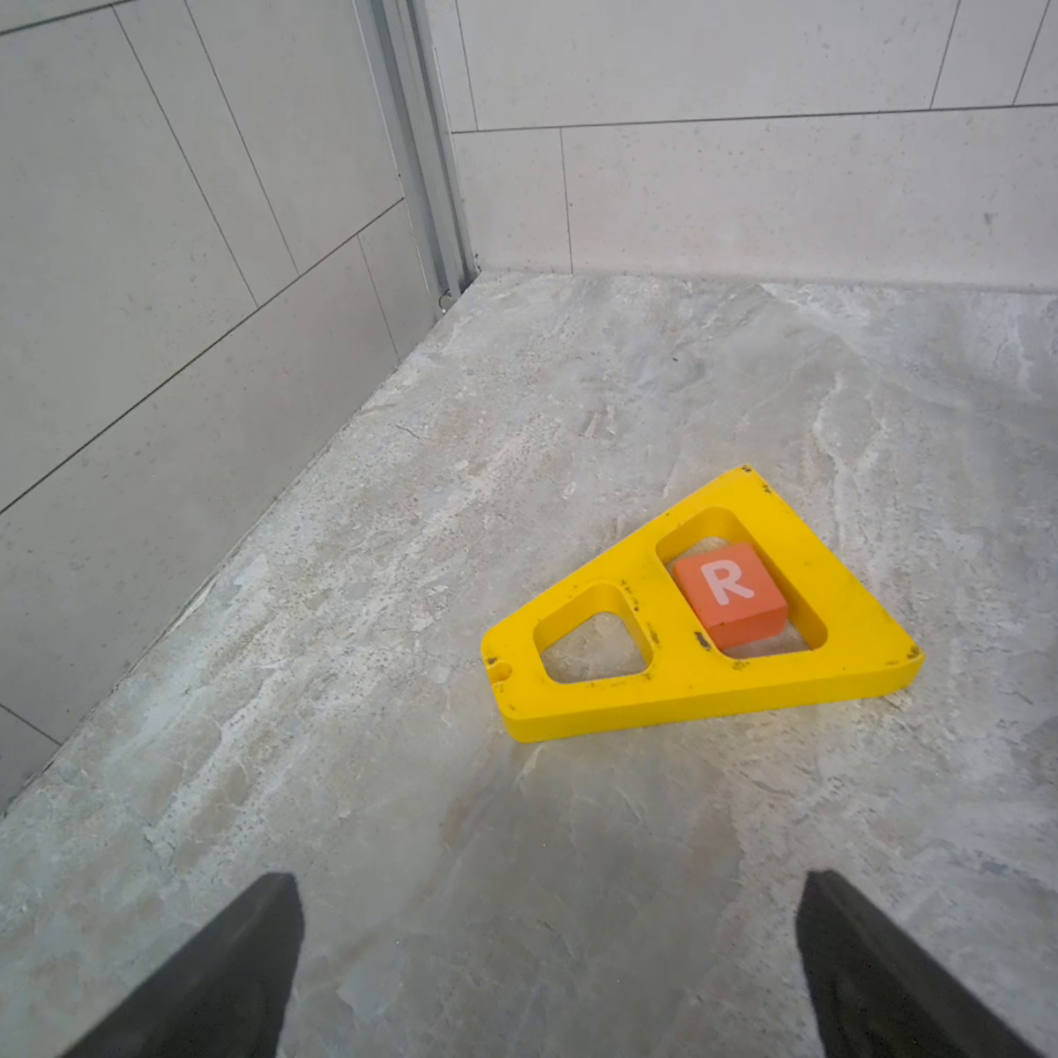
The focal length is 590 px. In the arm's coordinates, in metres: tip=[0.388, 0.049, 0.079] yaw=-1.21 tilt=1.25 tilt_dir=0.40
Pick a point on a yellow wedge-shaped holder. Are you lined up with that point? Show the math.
Yellow wedge-shaped holder: at (703, 677)
Spot straight below the gripper: (594, 980)
Offset right in the picture ≈ 0.037 m
Offset up in the picture ≈ 0.068 m
Picture right, in the arm's axes = (cos(yaw), sin(yaw)) = (cos(-1.21), sin(-1.21)) = (0.353, -0.936)
Picture up, in the arm's axes = (-sin(yaw), cos(yaw)) = (0.936, 0.353)
Move = offset right * picture right + offset up * picture up = 0.037 * (0.353, -0.936) + 0.068 * (0.936, 0.353) = (0.077, -0.011) m
Target = tip + move = (0.388, 0.049) + (0.077, -0.011) = (0.465, 0.038) m
Length of the move = sqrt(0.077^2 + (-0.011)^2) = 0.078 m
Lined up (within 0.02 m)? 0.078 >= 0.02, so no
